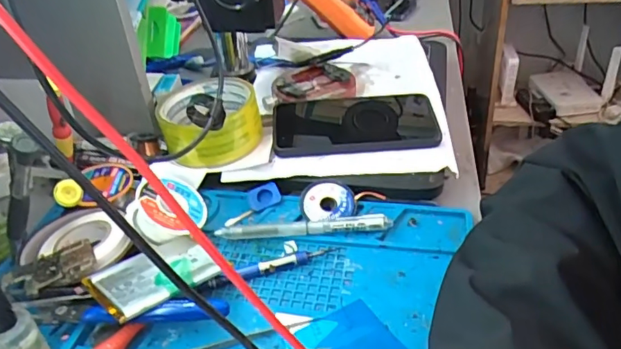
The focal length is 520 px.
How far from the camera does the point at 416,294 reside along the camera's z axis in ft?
1.188

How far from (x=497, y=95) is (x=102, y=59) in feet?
4.631

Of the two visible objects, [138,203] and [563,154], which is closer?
[563,154]

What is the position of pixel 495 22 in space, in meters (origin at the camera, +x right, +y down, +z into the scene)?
(0.609, -0.502, 1.722)

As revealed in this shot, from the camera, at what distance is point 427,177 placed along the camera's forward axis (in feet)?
1.428

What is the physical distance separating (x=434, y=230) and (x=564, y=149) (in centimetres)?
11.9

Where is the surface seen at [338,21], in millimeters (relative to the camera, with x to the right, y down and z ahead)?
(35, -191, 651)

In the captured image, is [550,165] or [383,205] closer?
[550,165]

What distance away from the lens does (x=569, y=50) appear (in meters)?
1.886

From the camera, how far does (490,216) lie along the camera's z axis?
319 millimetres

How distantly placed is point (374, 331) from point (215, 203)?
0.184 metres

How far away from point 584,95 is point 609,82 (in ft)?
0.243

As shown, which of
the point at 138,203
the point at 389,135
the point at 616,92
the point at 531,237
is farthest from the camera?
the point at 616,92

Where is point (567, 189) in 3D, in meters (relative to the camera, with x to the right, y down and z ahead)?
(0.149, 0.009, 0.303)

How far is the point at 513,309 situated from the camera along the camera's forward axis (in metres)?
0.248

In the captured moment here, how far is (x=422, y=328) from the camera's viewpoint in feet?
1.110

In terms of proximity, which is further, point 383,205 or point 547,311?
point 383,205

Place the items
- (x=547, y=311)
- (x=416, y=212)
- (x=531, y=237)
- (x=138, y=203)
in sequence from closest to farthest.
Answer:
(x=547, y=311) < (x=531, y=237) < (x=138, y=203) < (x=416, y=212)

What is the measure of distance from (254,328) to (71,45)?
301 mm

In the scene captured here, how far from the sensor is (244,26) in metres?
0.481

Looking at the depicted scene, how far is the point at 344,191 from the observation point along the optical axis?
1.422 ft

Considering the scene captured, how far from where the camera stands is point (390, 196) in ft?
1.429

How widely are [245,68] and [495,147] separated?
52.30 inches
